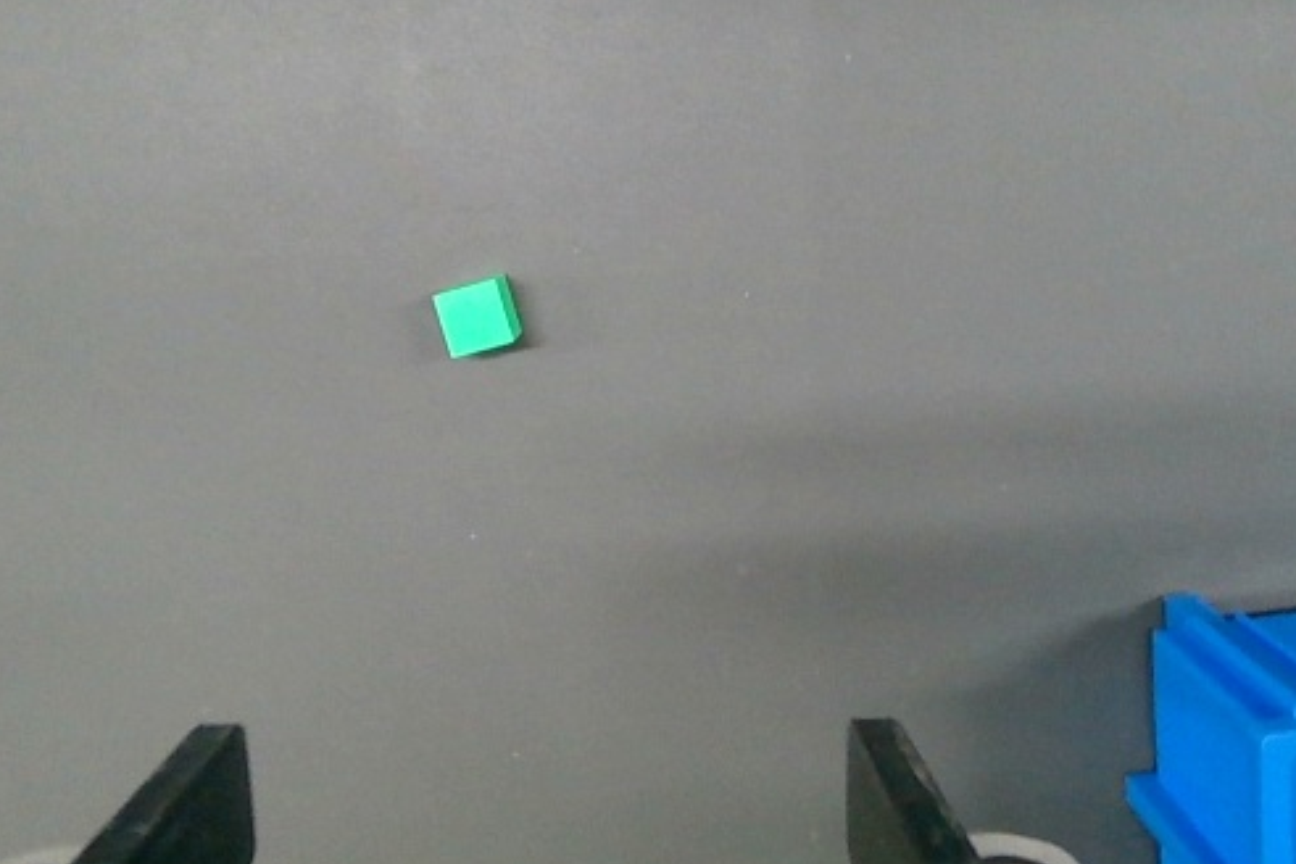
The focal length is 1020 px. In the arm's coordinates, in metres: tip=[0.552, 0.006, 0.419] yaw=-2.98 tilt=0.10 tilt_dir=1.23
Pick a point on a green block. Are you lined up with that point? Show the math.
Green block: pixel (478, 312)
Spot straight below the gripper: (635, 379)
Offset right in the image ≈ -0.084 m
Offset up in the image ≈ 0.041 m
Image right, in the arm's axes = (cos(yaw), sin(yaw)) = (cos(-2.98), sin(-2.98)) = (-0.987, -0.161)
Image up, in the arm's axes = (-sin(yaw), cos(yaw)) = (0.161, -0.987)
Move = offset right · image right + offset up · image up = -0.084 · (-0.987, -0.161) + 0.041 · (0.161, -0.987) = (0.090, -0.027) m
Target = tip + move = (0.552, 0.006) + (0.090, -0.027) = (0.642, -0.021) m
Distance to move = √(0.090² + (-0.027)²) = 0.094 m
Lined up (within 0.02 m)? 0.094 ≥ 0.02, so no
